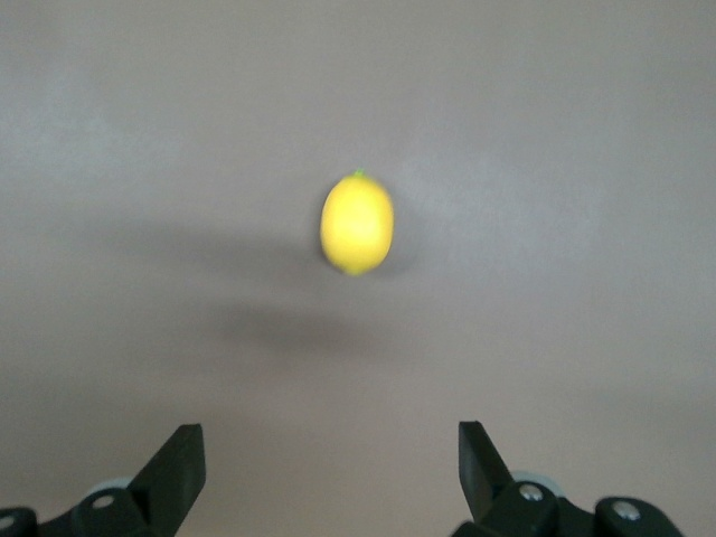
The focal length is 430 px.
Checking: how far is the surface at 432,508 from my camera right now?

Approx. 0.418m

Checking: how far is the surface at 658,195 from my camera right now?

Approx. 0.387m

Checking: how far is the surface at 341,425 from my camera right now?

Approx. 0.415m

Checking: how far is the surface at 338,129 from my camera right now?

Approx. 0.393m

